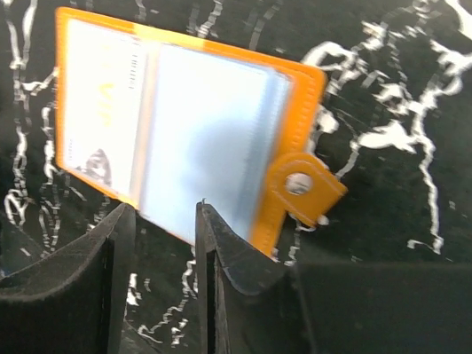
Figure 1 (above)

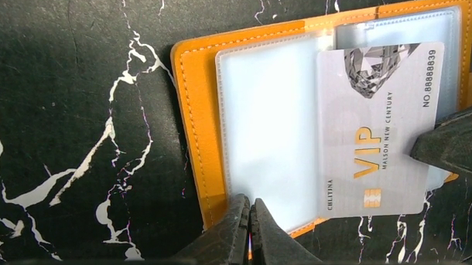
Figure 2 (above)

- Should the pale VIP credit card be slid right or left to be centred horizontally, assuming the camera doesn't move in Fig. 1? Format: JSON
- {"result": "right"}
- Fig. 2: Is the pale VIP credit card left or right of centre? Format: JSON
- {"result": "right"}
